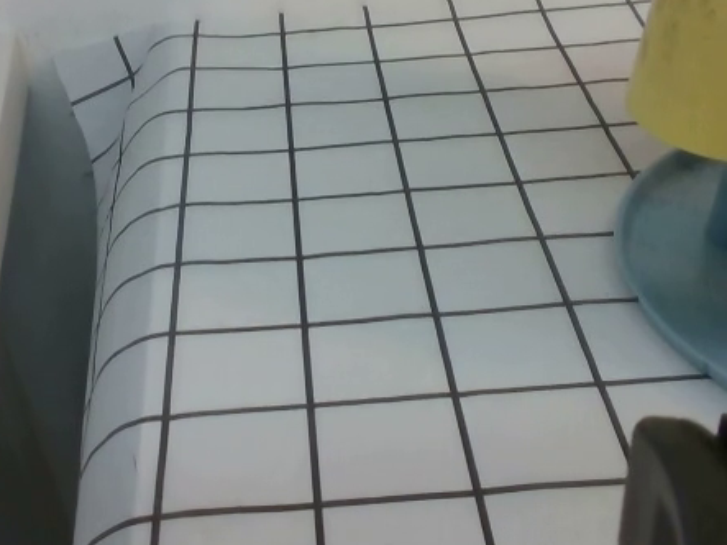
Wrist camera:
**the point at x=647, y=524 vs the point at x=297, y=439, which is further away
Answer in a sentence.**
The point at x=297, y=439, it's more distant.

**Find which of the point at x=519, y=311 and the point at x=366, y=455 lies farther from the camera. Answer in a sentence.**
The point at x=519, y=311 is more distant.

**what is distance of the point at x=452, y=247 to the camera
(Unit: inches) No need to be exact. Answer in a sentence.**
I'd say 16 inches.

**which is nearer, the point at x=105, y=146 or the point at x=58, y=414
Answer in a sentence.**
The point at x=105, y=146 sits closer.

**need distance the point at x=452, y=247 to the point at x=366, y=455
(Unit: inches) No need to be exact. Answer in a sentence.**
They're about 4 inches apart.

